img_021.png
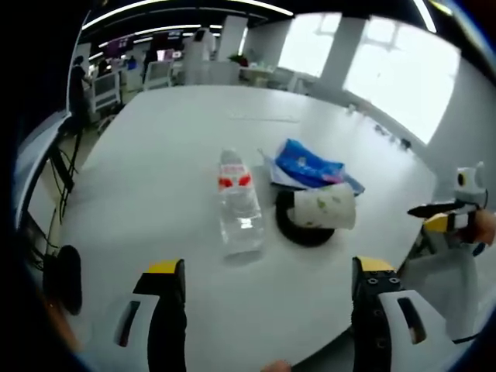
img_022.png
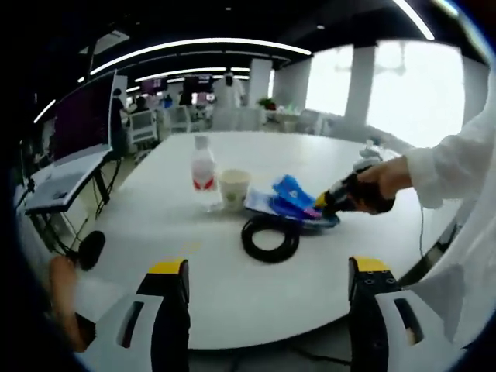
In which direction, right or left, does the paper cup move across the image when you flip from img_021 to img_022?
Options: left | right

left

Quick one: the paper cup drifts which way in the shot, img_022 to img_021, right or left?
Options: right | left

right

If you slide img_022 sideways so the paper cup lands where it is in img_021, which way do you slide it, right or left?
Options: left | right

right

